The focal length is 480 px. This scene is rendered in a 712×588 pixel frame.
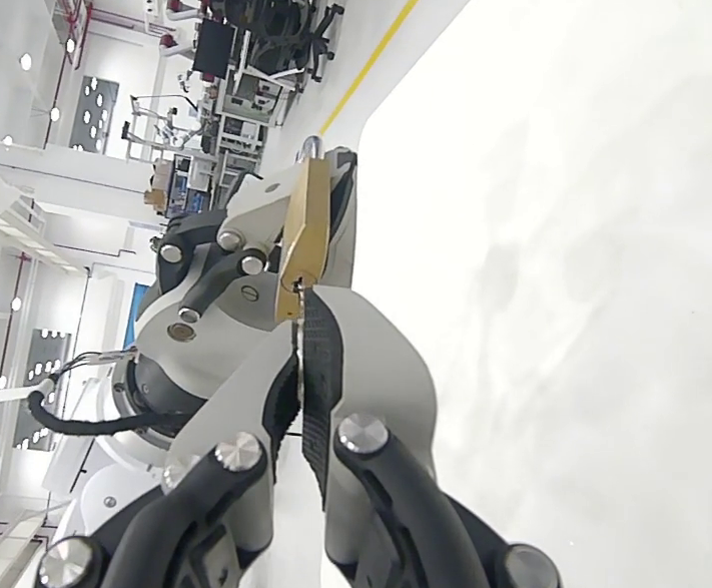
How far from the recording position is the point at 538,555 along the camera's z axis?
0.243 feet

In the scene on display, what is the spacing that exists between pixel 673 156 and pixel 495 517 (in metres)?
0.22

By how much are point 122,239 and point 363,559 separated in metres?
6.49

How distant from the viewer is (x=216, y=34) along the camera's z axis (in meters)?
4.15

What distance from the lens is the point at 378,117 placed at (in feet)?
1.92

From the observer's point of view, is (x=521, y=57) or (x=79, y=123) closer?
(x=521, y=57)

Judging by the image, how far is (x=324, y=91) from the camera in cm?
401.2

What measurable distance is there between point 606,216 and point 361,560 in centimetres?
23.6

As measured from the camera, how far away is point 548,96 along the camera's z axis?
320 mm

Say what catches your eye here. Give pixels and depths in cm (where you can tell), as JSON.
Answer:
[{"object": "thin key", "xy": [296, 347], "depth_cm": 11.7}, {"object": "padlock", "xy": [304, 236]}]

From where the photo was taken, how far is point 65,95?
5700 millimetres

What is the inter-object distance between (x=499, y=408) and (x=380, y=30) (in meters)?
3.11

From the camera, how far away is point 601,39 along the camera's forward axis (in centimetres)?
28.7

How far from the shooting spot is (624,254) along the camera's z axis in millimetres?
252

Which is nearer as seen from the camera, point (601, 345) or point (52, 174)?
point (601, 345)

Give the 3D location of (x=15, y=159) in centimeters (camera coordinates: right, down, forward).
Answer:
(-328.9, -135.3, 423.8)

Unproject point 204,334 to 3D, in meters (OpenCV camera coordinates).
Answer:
(-0.066, 0.017, 0.207)

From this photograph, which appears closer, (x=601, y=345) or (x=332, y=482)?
(x=332, y=482)
